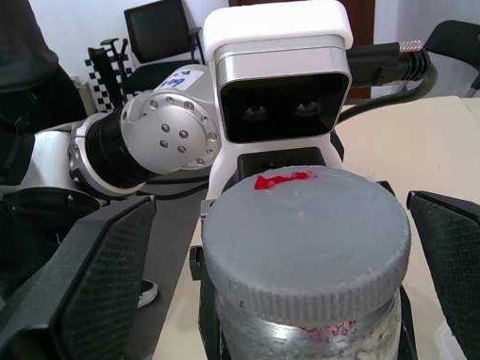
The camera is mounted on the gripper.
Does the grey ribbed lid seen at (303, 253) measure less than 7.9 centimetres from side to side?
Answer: Yes.
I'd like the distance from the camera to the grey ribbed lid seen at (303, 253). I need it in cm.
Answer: 7.0 centimetres.
